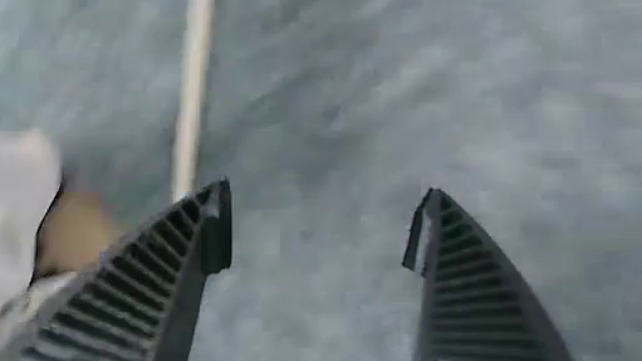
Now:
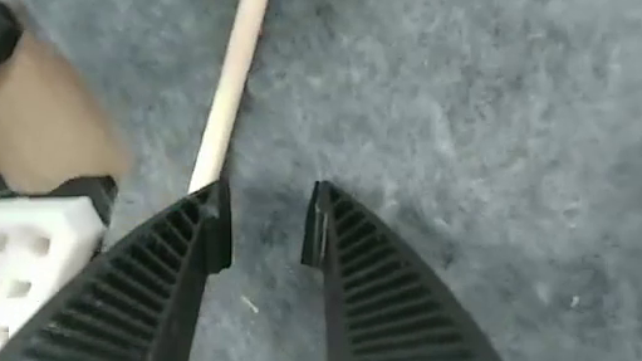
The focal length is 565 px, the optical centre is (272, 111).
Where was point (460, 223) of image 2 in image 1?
[311, 252]
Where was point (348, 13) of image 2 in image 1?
[232, 152]
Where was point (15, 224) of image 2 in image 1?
hidden
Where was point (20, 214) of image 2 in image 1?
hidden
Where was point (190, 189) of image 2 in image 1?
hidden
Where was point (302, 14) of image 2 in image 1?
[209, 158]
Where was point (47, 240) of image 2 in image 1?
hidden
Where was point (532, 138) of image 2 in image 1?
[337, 198]
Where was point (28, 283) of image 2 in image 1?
hidden
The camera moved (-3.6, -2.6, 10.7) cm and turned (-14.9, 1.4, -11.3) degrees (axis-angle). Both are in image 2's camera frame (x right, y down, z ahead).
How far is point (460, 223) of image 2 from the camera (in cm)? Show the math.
Match in image 1: (311, 252)
Lens distortion: small
With the camera's turn undone = (311, 252) rotated by (14.9, -1.4, 11.3) degrees = (283, 106)
Parallax in x = 283 - 460 = -177 px
Pixels from centre = 283 - 272 = 11 px
Depth = (focal length * move right - pixels from centre * move ahead) / parallax = (565 * (-3.6) - 11 * 10.7) / (-177) = (-2034 - 117.7) / (-177) = -2151.7 / (-177) = 12.2 cm
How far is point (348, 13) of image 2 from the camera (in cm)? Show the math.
Match in image 1: (232, 152)
Lens distortion: small
With the camera's turn undone = (232, 152) rotated by (14.9, -1.4, 11.3) degrees = (225, -6)
Parallax in x = 225 - 348 = -123 px
Pixels from centre = 225 - 272 = -47 px
Depth = (focal length * move right - pixels from centre * move ahead) / parallax = (565 * (-3.6) - (-47) * 10.7) / (-123) = (-2034 - (-502.9)) / (-123) = -1531.1 / (-123) = 12.4 cm
